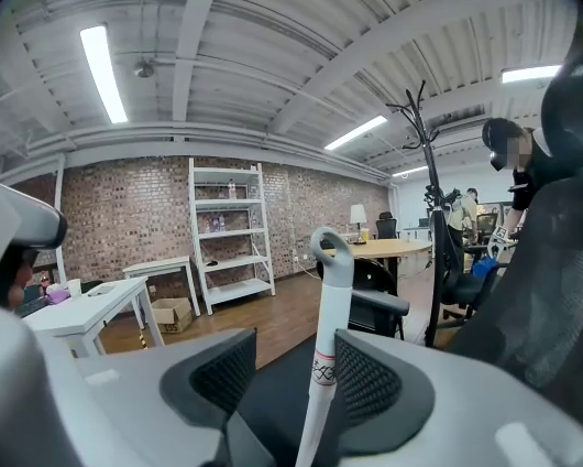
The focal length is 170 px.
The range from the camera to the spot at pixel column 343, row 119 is 273.2cm.
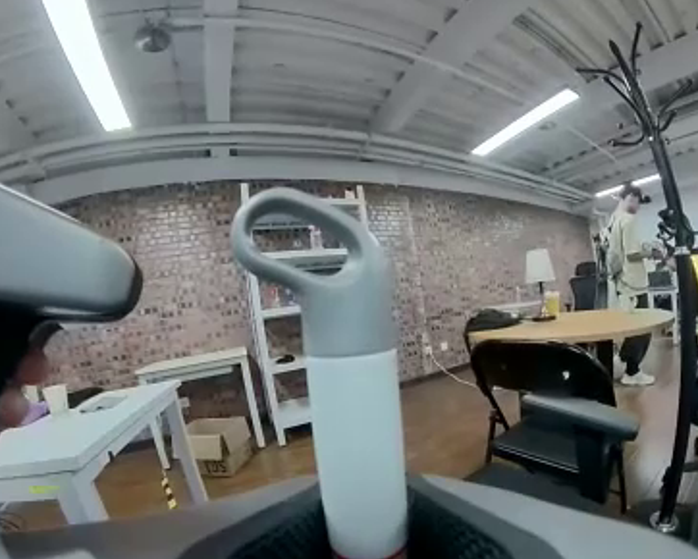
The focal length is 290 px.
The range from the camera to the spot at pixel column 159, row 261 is 238.5cm.
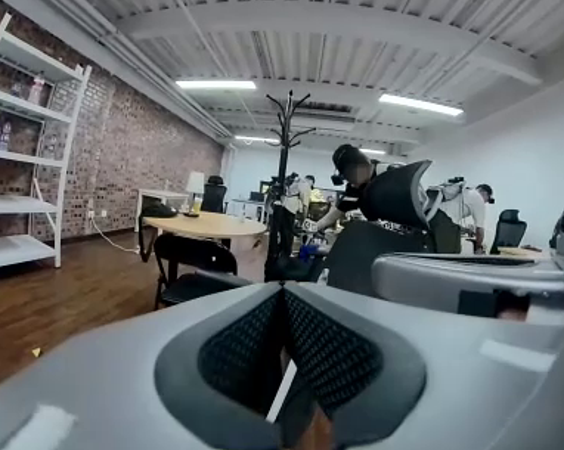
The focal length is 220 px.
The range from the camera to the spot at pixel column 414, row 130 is 450.0cm.
